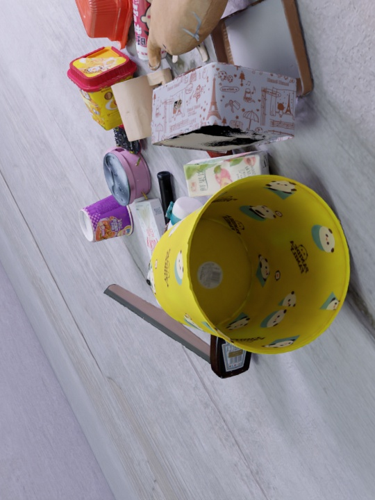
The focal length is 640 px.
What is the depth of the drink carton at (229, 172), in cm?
95.4
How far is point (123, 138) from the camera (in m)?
1.29
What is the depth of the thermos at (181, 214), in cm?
117.5
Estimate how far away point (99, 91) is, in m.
1.18
